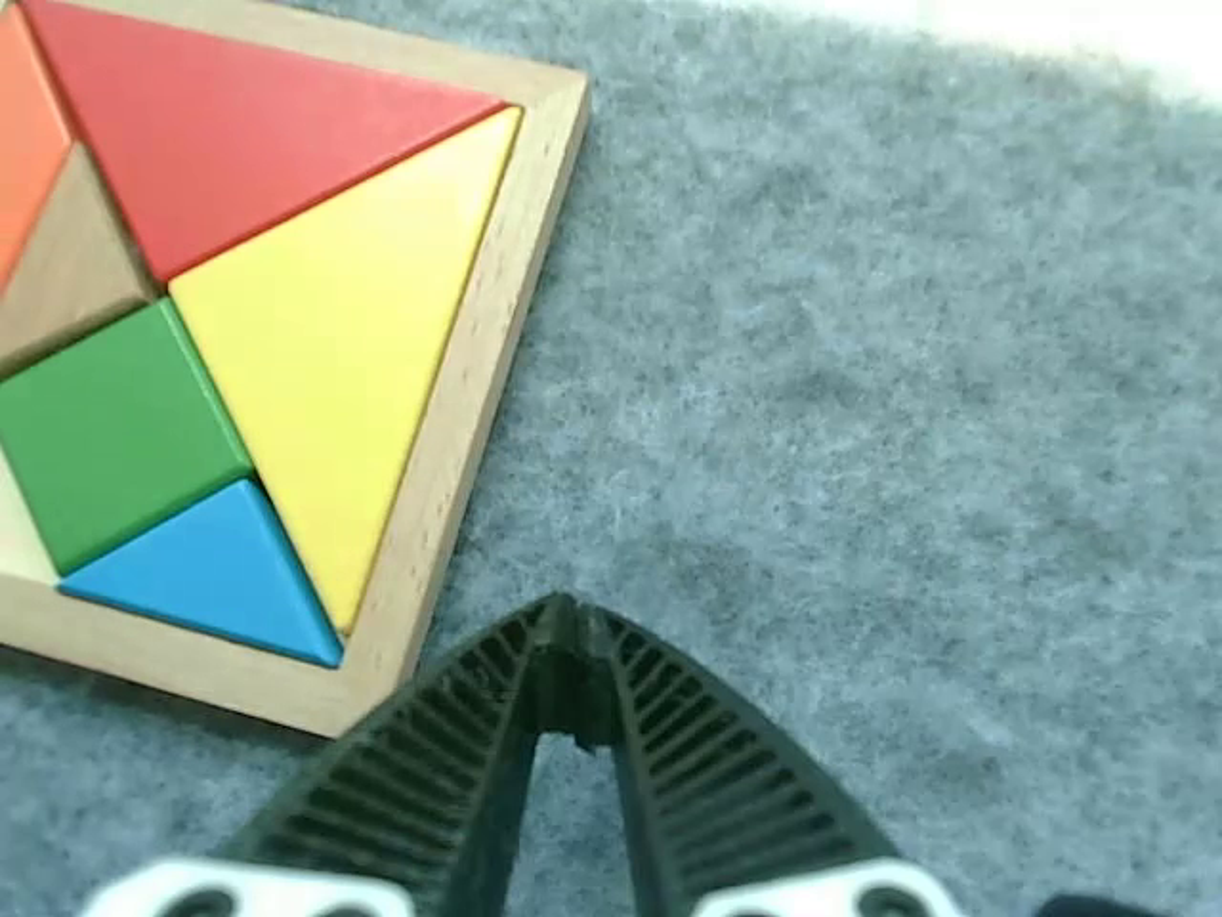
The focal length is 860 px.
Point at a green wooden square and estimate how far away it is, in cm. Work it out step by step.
Position in the image: (117, 432)
Edge pixels: (20, 484), (212, 386)
Apparent size = sqrt((212 - 20)^2 + (484 - 386)^2) = 216 px
True size ≈ 3.3 cm
Depth = focal length * true size / apparent size = 860 * 3.3 / 216 = 13.1 cm
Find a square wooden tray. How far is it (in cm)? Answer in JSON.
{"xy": [510, 325], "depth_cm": 14.2}
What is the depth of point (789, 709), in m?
0.135
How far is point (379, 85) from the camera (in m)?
0.150
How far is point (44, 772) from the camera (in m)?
0.134
